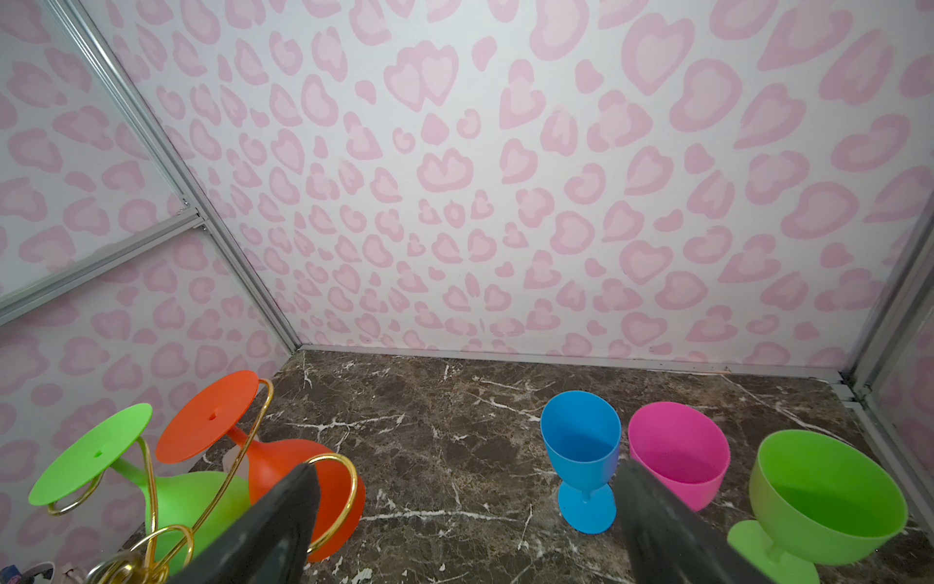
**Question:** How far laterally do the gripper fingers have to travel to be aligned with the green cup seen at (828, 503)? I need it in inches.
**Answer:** Should be 13.1 inches to the right.

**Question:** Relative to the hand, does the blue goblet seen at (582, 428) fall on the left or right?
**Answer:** For the blue goblet seen at (582, 428), it's right.

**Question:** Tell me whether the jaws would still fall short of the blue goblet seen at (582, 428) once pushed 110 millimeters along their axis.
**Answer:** yes

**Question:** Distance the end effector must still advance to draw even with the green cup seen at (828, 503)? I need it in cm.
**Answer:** Roughly 11.8 centimeters.

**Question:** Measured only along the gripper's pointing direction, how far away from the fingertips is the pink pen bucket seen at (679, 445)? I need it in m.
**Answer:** 0.185 meters in the pointing direction.

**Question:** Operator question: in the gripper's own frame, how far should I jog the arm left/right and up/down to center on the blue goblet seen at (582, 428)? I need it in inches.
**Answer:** To line the gripper up with the blue goblet seen at (582, 428) in its own frame, it should move 5.8 inches to the right and 9.0 inches down.

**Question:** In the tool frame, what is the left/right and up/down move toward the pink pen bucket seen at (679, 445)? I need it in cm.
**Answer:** Shift 23.8 centimeters to the right and 21.1 centimeters down.

